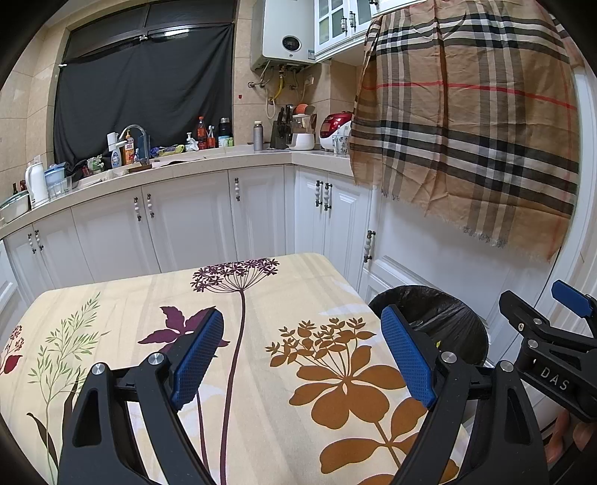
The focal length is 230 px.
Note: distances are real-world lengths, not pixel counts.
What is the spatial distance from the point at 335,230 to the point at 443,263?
1.662 ft

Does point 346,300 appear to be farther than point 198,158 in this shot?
No

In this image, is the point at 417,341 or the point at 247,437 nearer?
the point at 417,341

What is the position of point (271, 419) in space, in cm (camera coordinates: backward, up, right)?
(-17.8, -16.6, -3.0)

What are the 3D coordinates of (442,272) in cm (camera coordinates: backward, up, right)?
(-52.1, -5.9, 37.2)

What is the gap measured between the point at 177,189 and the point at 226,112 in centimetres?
82.7

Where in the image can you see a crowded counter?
[209, 157]

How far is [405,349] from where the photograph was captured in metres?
0.083

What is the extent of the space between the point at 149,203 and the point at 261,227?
613mm

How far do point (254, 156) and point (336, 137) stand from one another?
15.83 inches

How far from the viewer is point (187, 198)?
0.975 meters

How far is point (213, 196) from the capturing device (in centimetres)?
103.2

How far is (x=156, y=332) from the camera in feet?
0.876

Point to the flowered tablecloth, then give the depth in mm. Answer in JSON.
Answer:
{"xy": [261, 299], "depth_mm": 349}

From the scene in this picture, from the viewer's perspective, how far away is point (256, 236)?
4.074 ft

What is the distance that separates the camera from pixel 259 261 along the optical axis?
45.0 cm

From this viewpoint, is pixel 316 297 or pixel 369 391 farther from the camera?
pixel 316 297

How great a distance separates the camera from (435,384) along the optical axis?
0.194 ft

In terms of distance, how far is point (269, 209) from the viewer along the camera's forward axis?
1202 millimetres
